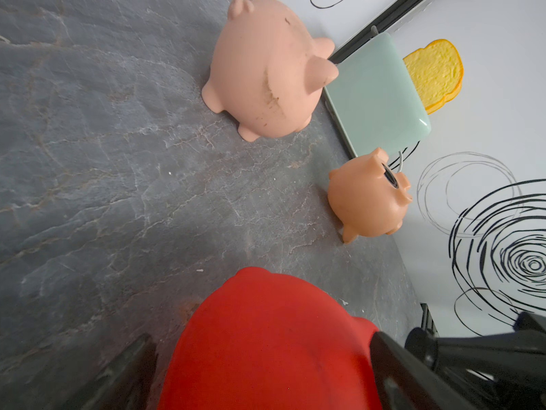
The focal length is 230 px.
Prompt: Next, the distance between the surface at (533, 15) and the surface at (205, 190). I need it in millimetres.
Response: 785 millimetres

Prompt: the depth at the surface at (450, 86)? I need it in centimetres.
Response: 46.8 centimetres

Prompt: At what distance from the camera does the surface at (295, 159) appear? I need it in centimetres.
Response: 34.5 centimetres

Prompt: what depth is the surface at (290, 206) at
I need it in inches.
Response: 11.4 inches

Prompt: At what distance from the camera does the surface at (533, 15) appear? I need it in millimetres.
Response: 523 millimetres

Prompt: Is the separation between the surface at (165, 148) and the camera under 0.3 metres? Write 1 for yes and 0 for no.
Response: 1

